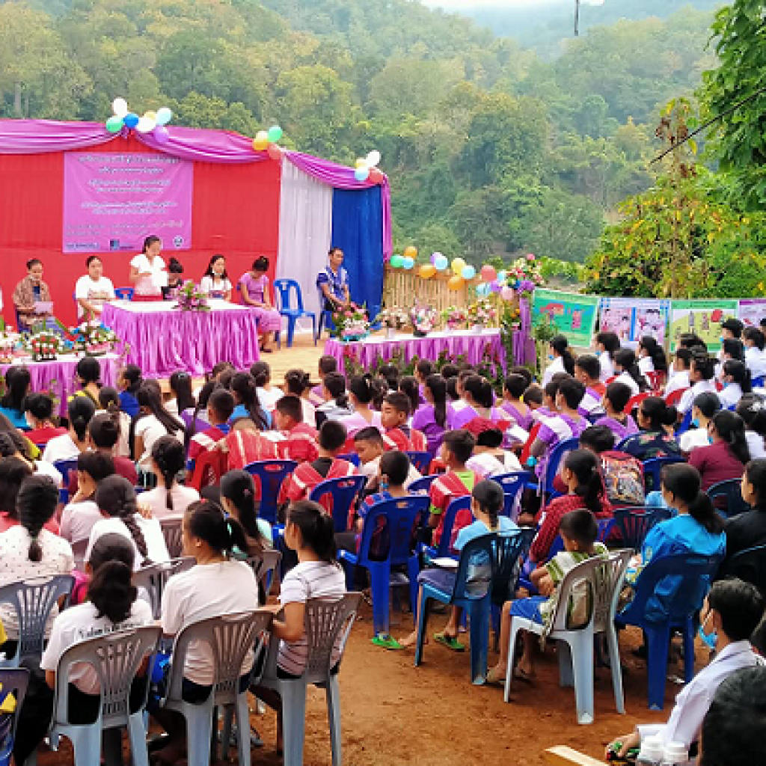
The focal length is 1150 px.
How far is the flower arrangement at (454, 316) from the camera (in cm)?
1245.3
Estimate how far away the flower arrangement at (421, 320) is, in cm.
1200.0
